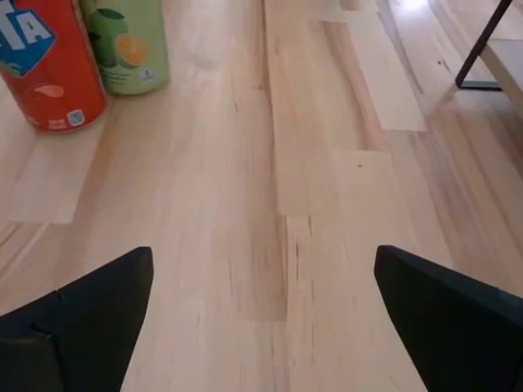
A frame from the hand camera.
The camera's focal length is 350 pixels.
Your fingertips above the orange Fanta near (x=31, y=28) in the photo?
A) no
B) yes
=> A
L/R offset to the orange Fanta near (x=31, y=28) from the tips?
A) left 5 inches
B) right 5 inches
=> A
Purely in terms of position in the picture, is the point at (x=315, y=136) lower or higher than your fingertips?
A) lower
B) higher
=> B
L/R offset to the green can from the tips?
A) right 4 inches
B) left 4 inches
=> B
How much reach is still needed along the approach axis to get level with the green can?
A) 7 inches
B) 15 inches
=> A
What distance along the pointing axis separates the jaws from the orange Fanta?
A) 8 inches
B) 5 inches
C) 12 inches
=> B
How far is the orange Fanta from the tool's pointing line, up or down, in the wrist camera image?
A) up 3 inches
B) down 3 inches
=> A
